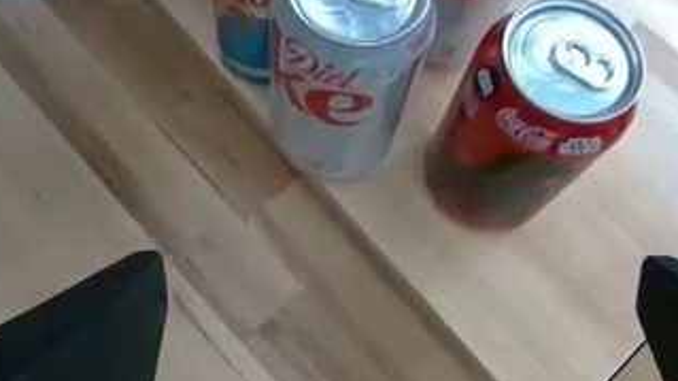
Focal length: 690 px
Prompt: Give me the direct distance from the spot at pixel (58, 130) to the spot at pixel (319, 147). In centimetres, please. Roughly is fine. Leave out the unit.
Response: 17

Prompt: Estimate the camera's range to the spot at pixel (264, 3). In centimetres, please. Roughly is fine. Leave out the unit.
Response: 29

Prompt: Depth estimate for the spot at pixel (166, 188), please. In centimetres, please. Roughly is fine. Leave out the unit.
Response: 39

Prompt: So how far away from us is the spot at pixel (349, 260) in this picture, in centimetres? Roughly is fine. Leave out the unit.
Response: 39

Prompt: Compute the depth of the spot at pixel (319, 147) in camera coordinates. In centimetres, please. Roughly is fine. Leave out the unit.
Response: 32

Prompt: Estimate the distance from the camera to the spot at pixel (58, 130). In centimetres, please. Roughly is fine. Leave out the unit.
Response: 40

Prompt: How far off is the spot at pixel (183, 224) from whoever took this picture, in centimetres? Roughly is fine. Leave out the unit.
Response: 39

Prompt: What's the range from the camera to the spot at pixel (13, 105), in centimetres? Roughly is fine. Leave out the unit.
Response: 40

